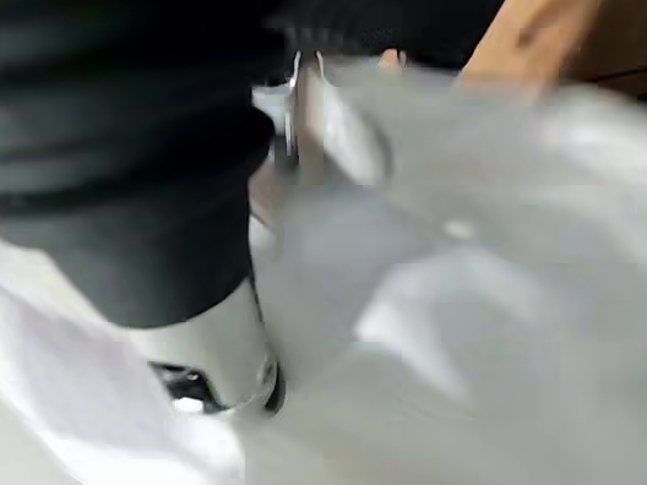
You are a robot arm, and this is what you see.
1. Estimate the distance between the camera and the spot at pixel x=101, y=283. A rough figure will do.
It's about 8 cm away.
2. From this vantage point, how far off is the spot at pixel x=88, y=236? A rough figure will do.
It's about 10 cm away.
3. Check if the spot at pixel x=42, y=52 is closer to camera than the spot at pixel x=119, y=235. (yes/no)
yes
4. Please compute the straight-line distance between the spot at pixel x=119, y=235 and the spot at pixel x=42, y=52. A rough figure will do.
I get 5 cm.
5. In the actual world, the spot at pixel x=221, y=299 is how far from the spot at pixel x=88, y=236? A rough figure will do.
Around 4 cm.
